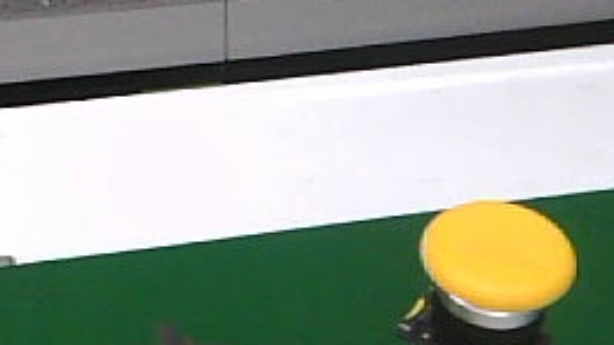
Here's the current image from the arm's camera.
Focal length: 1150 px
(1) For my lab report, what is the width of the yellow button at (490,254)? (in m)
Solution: Close to 0.039 m.
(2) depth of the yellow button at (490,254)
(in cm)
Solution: I'd estimate 30.5 cm.
